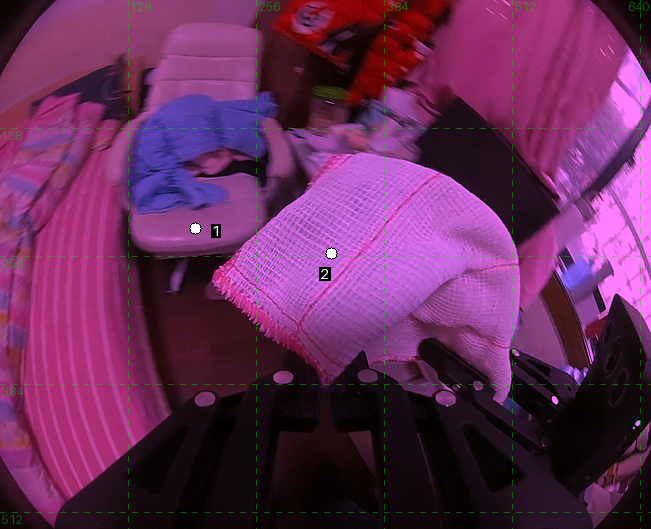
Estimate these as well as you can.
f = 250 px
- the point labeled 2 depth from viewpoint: 91mm
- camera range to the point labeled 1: 750mm
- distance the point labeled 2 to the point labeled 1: 793mm
